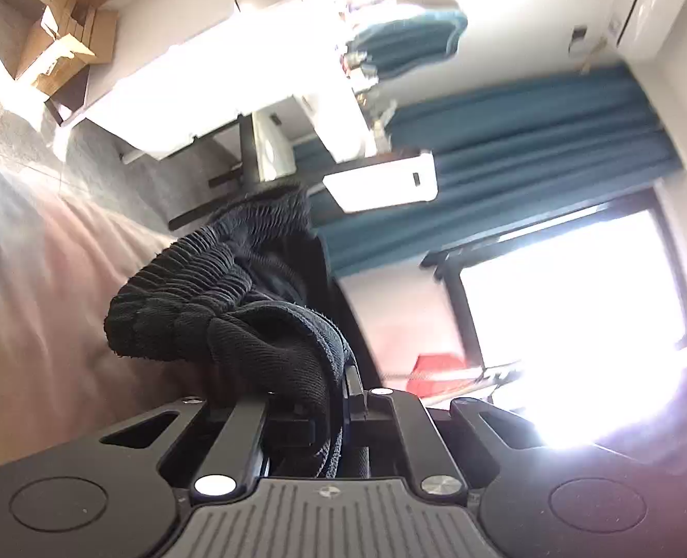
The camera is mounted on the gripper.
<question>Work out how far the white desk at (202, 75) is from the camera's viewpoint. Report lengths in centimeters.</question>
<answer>roughly 87.0 centimeters</answer>
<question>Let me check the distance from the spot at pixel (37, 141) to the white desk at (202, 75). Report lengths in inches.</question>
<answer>roughly 19.7 inches</answer>
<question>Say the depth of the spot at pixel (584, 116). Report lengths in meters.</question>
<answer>roughly 1.699 meters</answer>
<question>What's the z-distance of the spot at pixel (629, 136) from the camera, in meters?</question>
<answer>roughly 1.596 meters</answer>
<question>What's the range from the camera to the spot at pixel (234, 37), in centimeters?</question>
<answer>roughly 78.3 centimeters</answer>
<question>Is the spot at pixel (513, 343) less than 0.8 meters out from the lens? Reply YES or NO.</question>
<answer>NO</answer>
